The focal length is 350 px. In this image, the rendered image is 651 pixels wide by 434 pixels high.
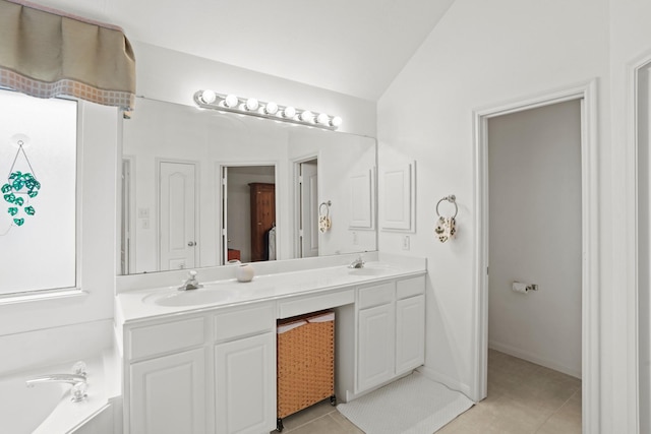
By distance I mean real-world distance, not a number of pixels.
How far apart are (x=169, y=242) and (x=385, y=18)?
2.12m

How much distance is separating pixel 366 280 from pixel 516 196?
69.7 inches

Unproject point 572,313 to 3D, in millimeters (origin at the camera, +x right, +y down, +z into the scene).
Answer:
(1973, 773, 2785)

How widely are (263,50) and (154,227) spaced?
136 cm

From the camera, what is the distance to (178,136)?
218 centimetres

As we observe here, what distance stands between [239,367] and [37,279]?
120 centimetres

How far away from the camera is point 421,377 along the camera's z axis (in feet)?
8.93

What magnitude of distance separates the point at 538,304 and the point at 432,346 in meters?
1.07

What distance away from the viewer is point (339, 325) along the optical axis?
241 cm

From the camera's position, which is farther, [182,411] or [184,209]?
[184,209]

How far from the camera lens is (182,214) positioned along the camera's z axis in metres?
2.20

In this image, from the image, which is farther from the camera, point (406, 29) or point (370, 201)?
point (370, 201)

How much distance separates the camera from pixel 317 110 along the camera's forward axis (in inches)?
110

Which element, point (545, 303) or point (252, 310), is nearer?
point (252, 310)

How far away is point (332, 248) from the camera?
2.90 meters

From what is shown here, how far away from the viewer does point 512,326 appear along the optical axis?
10.4ft

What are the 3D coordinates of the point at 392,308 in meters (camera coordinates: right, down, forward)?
(0.48, 0.65, 2.49)

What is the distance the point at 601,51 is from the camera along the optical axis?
1.86m

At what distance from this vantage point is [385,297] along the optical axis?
95.7 inches

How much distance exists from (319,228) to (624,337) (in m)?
1.93

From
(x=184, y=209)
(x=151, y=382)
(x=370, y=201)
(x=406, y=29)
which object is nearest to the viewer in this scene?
(x=151, y=382)

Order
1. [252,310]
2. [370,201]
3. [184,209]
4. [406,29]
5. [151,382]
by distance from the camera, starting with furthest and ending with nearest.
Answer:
[370,201] > [406,29] > [184,209] > [252,310] > [151,382]

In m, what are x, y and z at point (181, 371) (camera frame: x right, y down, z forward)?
(-0.68, 0.73, 1.64)
